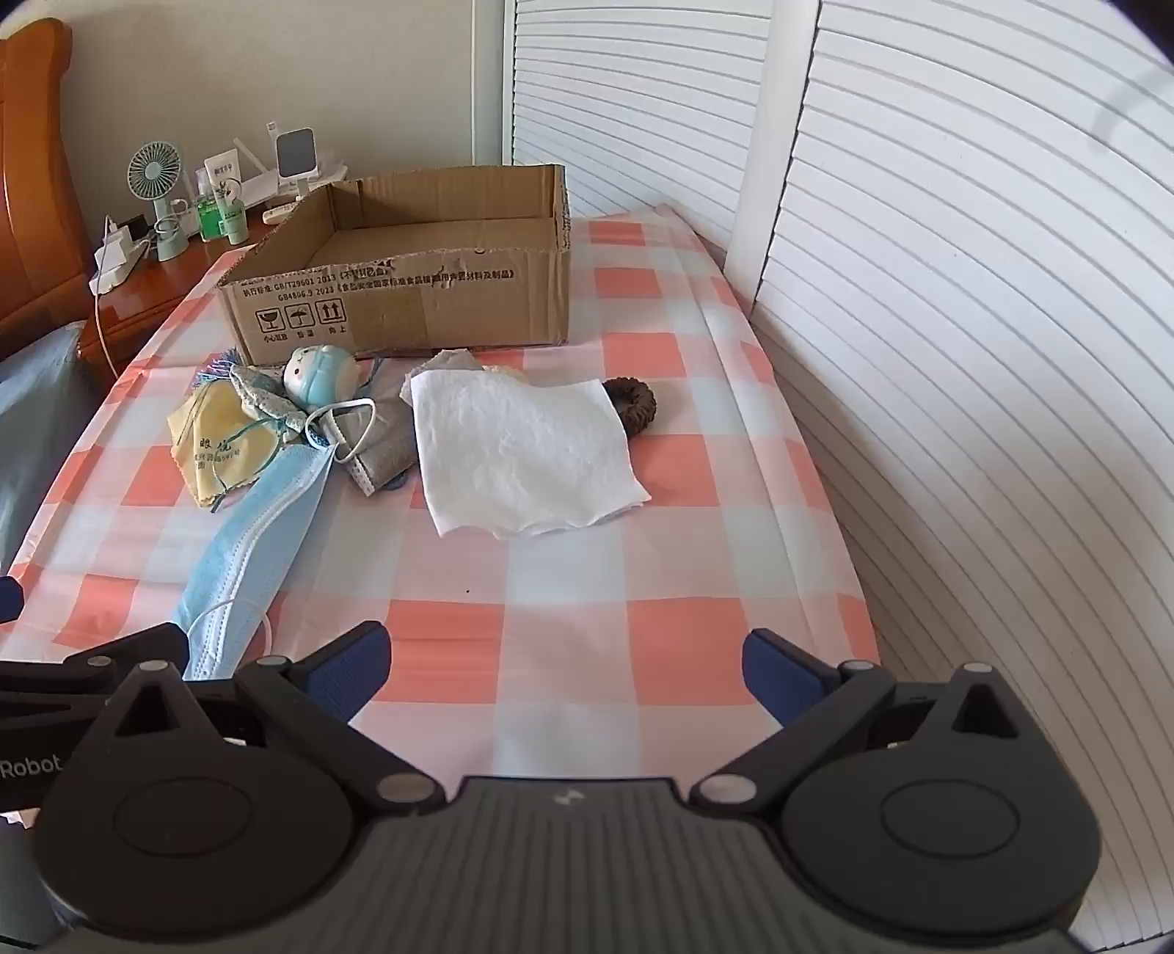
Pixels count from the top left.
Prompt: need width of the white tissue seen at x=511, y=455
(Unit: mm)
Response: My estimate is 114 millimeters.

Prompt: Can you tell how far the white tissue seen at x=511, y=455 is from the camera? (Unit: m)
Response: Its depth is about 0.285 meters.

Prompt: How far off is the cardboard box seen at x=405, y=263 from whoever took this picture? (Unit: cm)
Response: It's about 31.6 centimeters away.

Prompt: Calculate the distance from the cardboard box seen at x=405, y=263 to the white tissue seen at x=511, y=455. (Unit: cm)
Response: Estimated: 15.3 centimeters.

